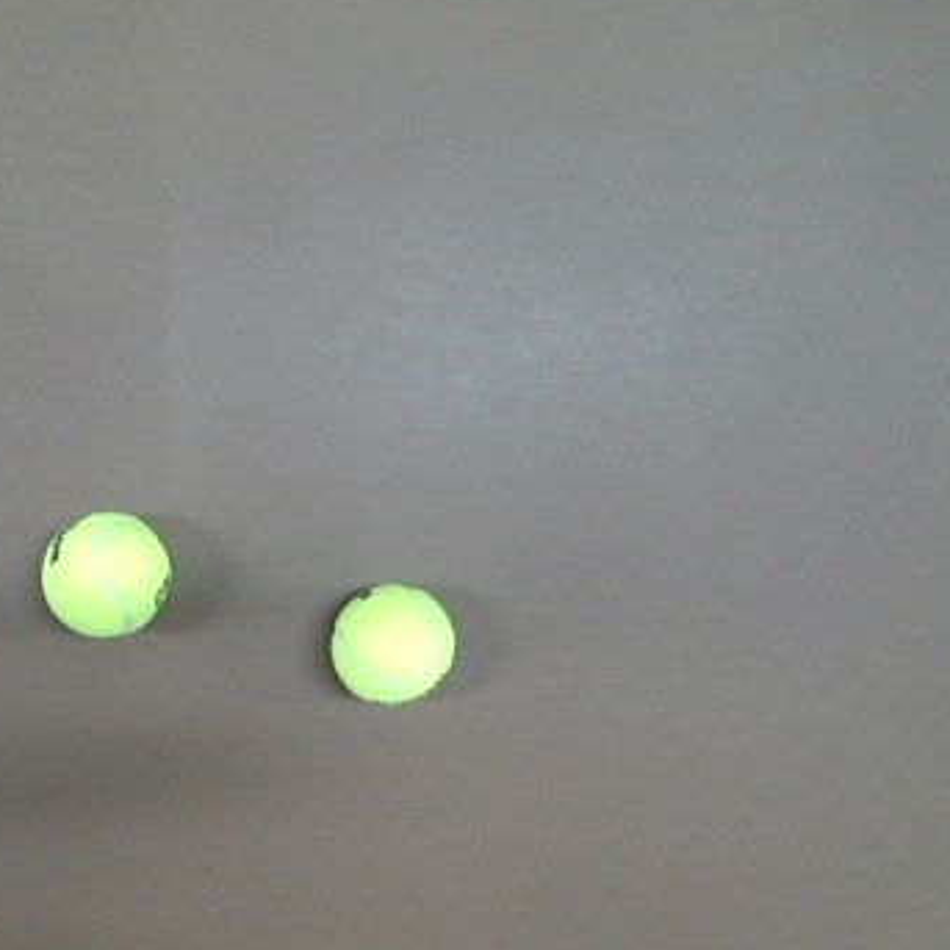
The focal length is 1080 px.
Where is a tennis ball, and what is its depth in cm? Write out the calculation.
Pixel: (109, 571)
Endpoints: (42, 574), (170, 574)
Size in pixels = 170 − 42 = 128 px
Real size ≈ 6.5 cm
Depth = focal length × real size / size in pixels = 1080 × 6.5 / 128 = 54.8 cm
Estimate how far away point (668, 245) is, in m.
0.596
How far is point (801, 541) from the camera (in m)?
0.625
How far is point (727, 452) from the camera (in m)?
0.615
